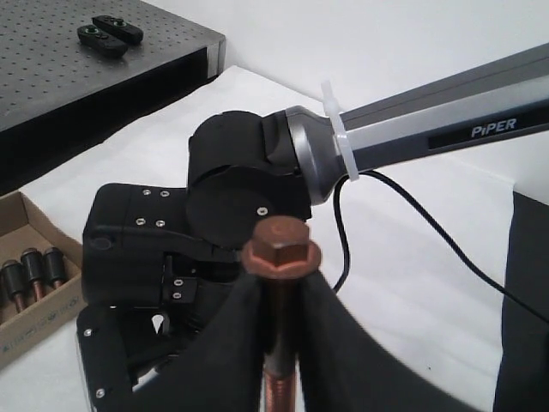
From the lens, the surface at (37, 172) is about 574 millimetres away.
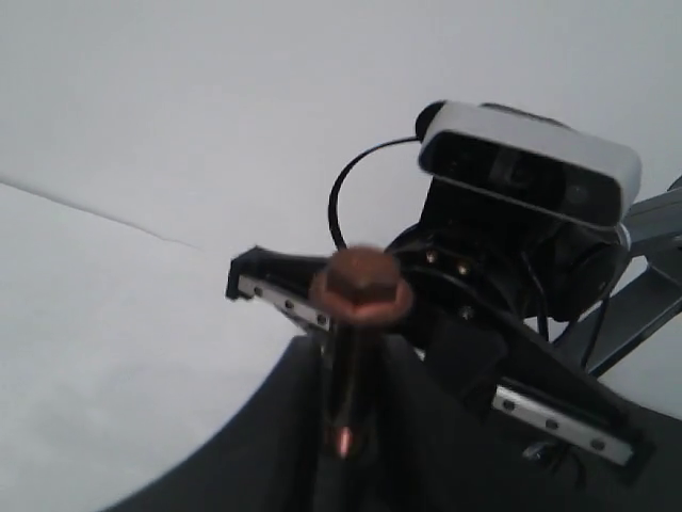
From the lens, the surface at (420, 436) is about 76 millimetres away.
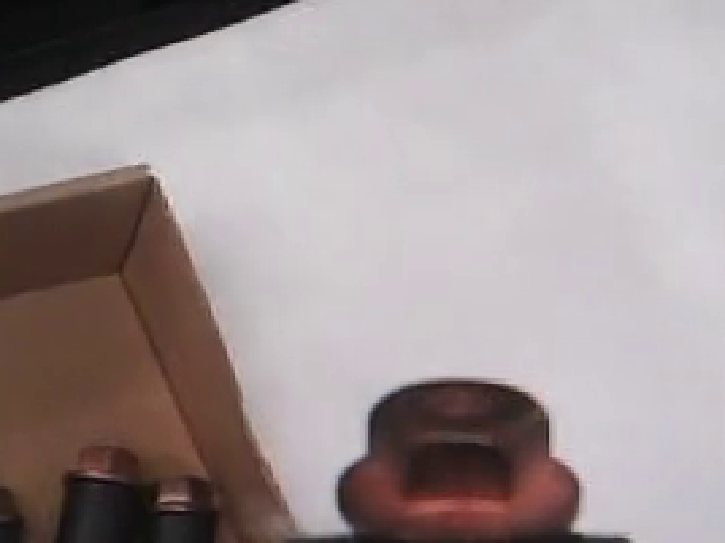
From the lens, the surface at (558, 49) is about 459 millimetres away.
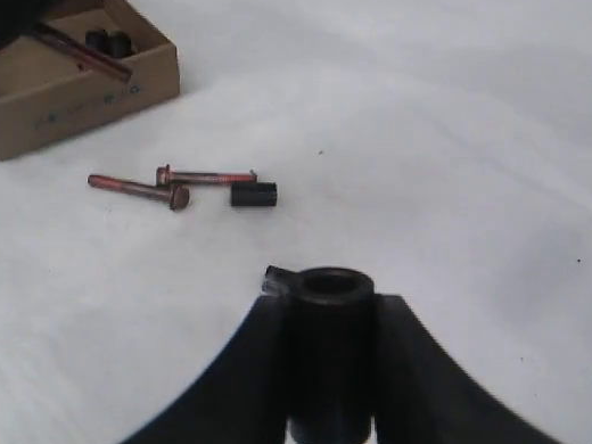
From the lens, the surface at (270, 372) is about 91 millimetres away.
